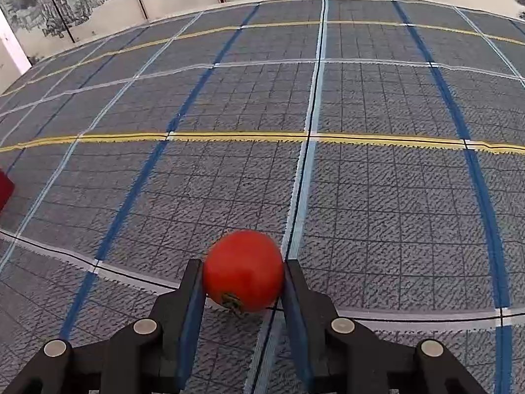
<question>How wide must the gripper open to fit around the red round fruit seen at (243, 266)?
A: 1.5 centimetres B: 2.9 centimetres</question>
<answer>B</answer>
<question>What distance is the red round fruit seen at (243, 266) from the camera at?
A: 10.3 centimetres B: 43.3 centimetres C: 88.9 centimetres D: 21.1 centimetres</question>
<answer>A</answer>
